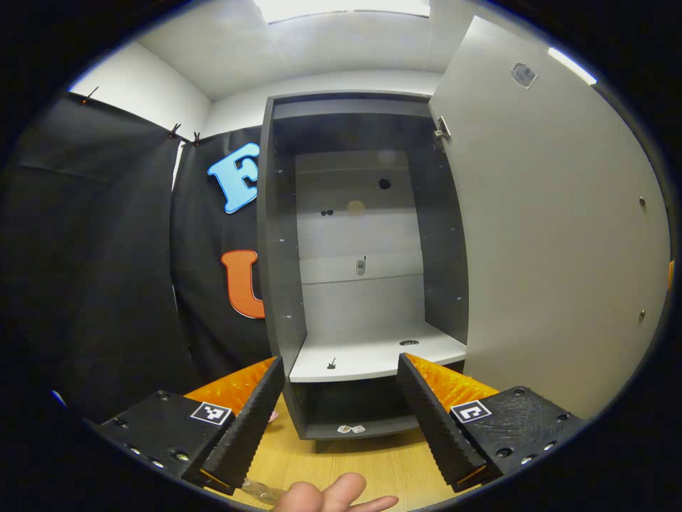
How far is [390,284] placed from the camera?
0.562 meters

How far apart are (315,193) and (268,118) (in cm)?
26.8

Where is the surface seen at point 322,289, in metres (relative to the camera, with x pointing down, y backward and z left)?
(0.093, -0.553, 0.045)

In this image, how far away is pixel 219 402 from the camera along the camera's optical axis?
78 millimetres

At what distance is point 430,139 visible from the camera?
1.357ft

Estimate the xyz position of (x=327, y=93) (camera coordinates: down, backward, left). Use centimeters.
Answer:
(-36.8, -34.3, 3.0)

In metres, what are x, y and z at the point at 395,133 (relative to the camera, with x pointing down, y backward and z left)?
(-0.339, -0.467, -0.130)

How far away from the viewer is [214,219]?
2.549 feet

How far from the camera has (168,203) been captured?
71.8 centimetres

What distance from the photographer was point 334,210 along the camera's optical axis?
1.875ft

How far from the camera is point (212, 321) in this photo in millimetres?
733

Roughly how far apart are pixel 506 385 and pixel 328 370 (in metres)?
0.285

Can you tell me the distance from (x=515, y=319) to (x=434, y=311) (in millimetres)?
285

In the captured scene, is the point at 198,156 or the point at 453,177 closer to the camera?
the point at 453,177

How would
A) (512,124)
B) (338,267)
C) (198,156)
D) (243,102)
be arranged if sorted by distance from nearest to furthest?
(512,124) → (338,267) → (198,156) → (243,102)

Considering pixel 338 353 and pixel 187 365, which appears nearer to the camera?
pixel 338 353

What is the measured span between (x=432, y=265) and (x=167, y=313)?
0.926 m

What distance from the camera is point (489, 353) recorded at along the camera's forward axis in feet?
0.846

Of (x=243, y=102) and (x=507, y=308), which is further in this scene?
(x=243, y=102)

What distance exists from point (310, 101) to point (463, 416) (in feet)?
1.738

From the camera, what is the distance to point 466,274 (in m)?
0.352

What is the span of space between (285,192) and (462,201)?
351 mm

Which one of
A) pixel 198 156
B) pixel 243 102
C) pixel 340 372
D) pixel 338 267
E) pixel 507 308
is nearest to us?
pixel 507 308
